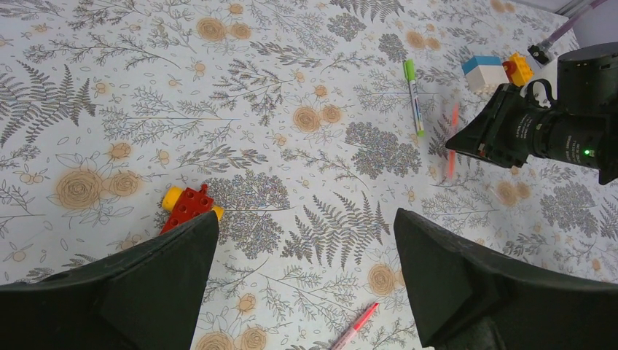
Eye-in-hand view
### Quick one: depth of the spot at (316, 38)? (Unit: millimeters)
492 millimeters.

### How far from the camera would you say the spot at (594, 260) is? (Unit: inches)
The spot at (594, 260) sits about 21.7 inches away.

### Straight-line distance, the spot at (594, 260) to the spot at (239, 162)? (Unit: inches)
It comes to 25.0 inches.

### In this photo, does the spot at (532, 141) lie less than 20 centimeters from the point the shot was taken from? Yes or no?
no

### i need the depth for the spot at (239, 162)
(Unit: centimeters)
39.1 centimeters, roughly.

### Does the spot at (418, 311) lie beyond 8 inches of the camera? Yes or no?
no

